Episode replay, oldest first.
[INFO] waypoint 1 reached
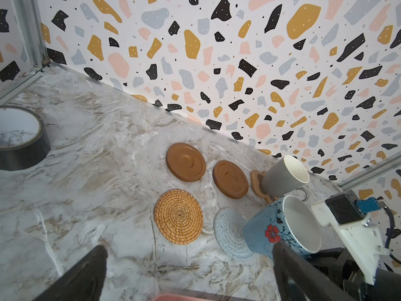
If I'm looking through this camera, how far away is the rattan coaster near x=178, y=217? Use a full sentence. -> By my estimate, the rattan coaster near x=178, y=217 is 0.339 m from the camera.
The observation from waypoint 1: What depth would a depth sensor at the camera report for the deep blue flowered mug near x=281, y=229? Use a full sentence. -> Seen from the camera, the deep blue flowered mug near x=281, y=229 lies at a depth of 0.253 m.
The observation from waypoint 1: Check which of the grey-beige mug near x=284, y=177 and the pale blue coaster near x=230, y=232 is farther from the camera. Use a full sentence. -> From the camera's viewpoint, the farther of the grey-beige mug near x=284, y=177 and the pale blue coaster near x=230, y=232 is the grey-beige mug.
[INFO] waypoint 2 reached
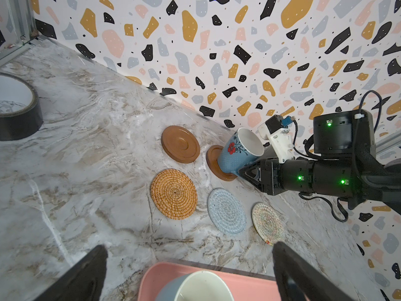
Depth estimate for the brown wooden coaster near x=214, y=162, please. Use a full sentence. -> From the lens, the brown wooden coaster near x=214, y=162 is about 0.469 m away.
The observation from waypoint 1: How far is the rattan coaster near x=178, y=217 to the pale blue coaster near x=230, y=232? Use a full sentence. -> From the rattan coaster near x=178, y=217 to the pale blue coaster near x=230, y=232 it is 0.122 m.
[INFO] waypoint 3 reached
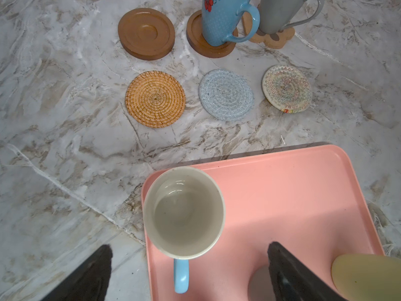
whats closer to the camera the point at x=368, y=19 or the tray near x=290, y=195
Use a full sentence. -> In this photo, of the point at x=368, y=19 and the tray near x=290, y=195, the one closer to the camera is the tray near x=290, y=195.
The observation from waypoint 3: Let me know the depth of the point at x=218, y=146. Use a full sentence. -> By my estimate, the point at x=218, y=146 is 0.308 m from the camera.
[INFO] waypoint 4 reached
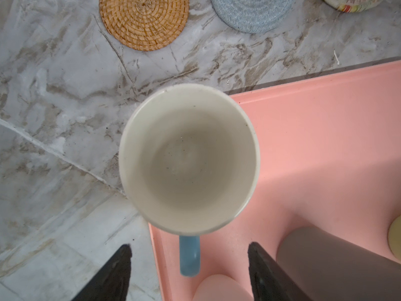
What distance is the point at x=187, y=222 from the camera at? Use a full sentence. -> The camera sees the point at x=187, y=222 at a depth of 0.100 m.
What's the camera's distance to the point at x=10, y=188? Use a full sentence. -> The distance from the camera to the point at x=10, y=188 comes out to 0.178 m.
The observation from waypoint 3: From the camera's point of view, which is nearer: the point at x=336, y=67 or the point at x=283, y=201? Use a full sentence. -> Of the point at x=283, y=201 and the point at x=336, y=67, the one nearer the lens is the point at x=283, y=201.
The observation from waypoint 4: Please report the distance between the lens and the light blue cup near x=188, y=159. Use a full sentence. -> The distance from the camera to the light blue cup near x=188, y=159 is 0.195 m.
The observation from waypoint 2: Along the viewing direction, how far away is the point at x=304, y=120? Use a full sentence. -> The range from the camera to the point at x=304, y=120 is 0.653 m.
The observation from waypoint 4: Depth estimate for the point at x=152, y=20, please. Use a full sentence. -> The camera depth at the point at x=152, y=20 is 0.207 m.
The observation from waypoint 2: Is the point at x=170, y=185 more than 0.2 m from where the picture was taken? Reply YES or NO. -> YES
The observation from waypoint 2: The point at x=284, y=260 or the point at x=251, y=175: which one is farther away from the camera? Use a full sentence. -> Checking the point at x=284, y=260 against the point at x=251, y=175, the farther from the camera turns out to be the point at x=251, y=175.
